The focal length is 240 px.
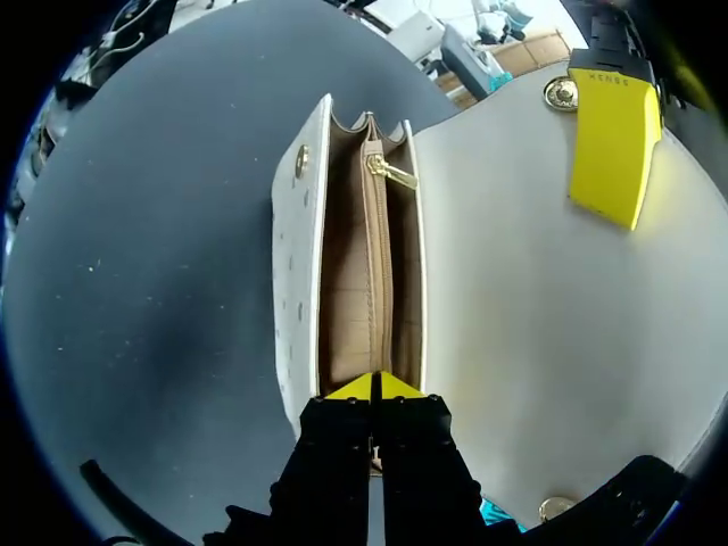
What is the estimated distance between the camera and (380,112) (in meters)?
0.280

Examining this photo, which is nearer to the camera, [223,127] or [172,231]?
[172,231]

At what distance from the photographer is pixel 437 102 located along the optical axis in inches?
15.83

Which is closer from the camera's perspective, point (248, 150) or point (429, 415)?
point (429, 415)

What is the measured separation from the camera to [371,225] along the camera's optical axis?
114mm

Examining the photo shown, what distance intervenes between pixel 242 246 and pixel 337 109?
0.199 meters

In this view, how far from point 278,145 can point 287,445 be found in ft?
0.896

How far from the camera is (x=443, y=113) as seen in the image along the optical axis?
40.8cm

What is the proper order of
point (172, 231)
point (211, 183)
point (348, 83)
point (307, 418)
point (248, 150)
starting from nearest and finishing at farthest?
point (307, 418), point (172, 231), point (211, 183), point (248, 150), point (348, 83)

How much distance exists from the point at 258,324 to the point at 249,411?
72 millimetres

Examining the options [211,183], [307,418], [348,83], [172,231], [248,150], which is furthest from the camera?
[348,83]

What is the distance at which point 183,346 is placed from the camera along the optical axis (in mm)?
128

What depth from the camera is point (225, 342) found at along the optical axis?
0.149 m

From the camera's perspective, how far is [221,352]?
14.6 centimetres

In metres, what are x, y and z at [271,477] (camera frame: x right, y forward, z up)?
(-0.095, 0.149, -0.176)

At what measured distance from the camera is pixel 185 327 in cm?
13.1

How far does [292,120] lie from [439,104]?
38.1cm

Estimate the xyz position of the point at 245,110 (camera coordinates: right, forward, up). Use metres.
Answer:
(-0.126, 0.161, 0.164)

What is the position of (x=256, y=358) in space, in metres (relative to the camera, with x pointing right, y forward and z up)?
(-0.093, 0.164, -0.059)

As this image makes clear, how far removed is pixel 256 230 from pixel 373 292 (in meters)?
0.121

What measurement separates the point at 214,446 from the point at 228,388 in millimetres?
56

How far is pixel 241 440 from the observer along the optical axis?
14.2 cm

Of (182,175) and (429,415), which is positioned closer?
(429,415)
